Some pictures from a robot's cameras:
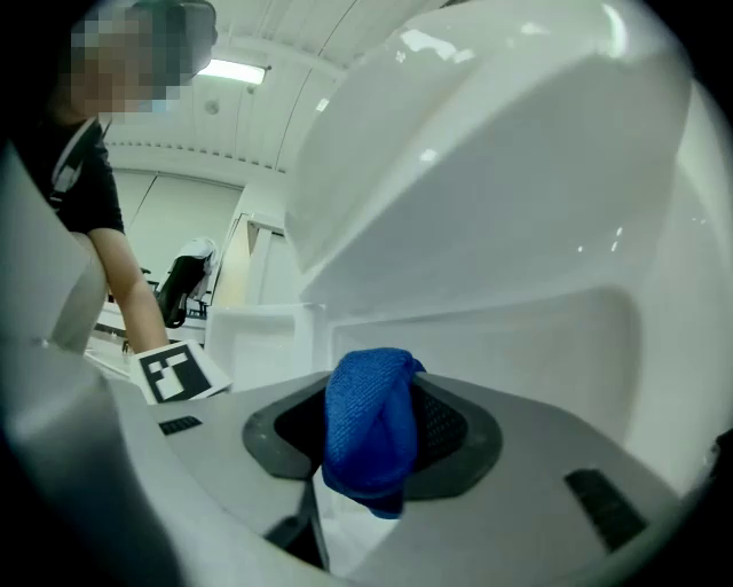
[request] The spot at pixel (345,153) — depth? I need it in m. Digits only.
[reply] 0.062
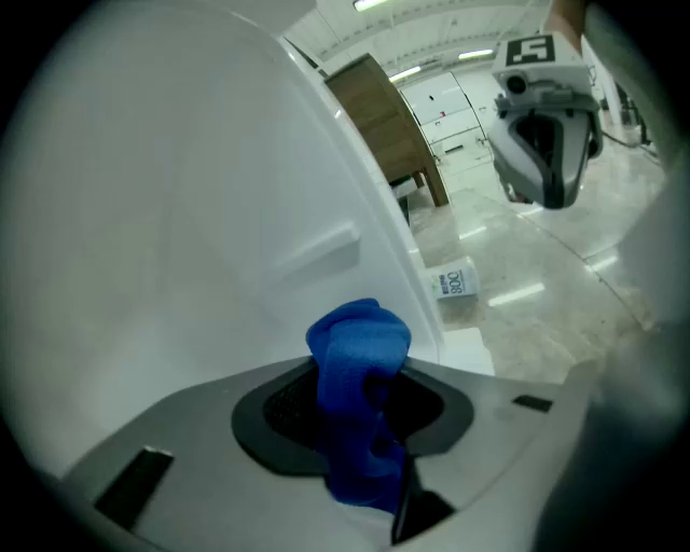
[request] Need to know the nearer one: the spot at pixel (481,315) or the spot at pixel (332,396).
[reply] spot at pixel (332,396)
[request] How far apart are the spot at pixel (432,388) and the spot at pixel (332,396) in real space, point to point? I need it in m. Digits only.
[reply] 0.051
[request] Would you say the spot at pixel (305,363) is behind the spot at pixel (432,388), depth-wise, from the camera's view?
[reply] Yes.
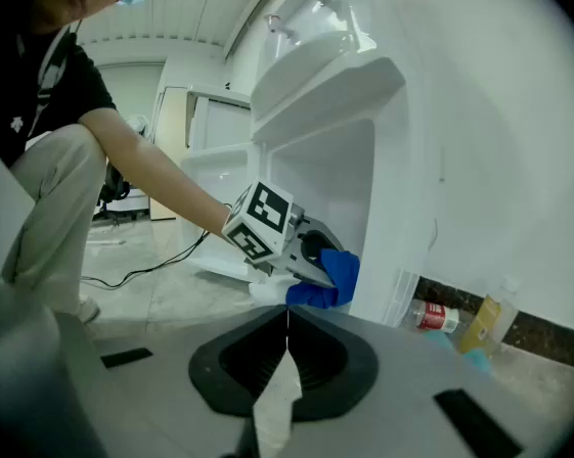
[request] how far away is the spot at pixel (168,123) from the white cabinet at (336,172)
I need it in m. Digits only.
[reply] 2.092
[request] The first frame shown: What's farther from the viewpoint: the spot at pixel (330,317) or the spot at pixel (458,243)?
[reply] spot at pixel (330,317)
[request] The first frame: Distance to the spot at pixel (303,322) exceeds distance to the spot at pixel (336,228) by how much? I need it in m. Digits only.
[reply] 0.116
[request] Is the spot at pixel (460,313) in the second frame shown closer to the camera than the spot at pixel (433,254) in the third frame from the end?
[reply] No.
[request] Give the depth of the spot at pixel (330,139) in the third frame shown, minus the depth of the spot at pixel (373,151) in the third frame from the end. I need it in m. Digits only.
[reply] 0.151
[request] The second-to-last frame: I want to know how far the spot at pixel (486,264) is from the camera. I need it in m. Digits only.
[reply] 0.263
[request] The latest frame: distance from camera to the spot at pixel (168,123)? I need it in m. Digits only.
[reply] 1.323
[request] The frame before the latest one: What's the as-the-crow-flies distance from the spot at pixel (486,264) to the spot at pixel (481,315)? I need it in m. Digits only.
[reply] 0.127
